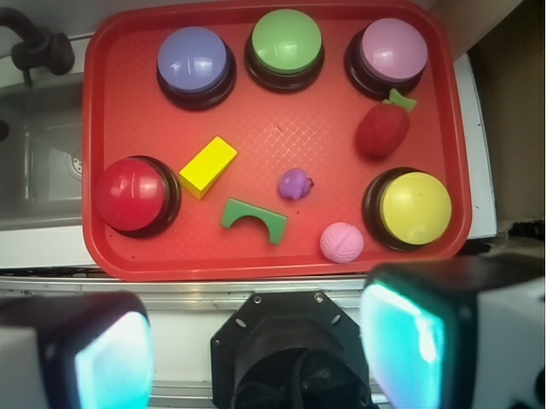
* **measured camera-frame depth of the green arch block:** 271 mm.
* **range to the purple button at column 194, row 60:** 273 mm.
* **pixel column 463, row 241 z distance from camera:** 285 mm.
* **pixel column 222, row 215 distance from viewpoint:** 297 mm.
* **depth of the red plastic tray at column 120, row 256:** 293 mm.
